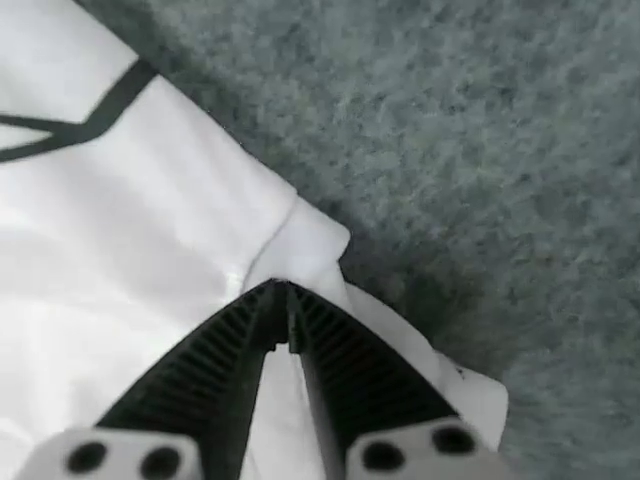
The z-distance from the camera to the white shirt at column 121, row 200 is 10.8 centimeters.
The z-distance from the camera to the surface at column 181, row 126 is 10.0 centimeters.
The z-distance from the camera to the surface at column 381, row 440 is 7.5 centimeters.
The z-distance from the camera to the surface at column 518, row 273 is 11.2 centimeters.
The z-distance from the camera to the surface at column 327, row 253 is 11.3 centimeters.
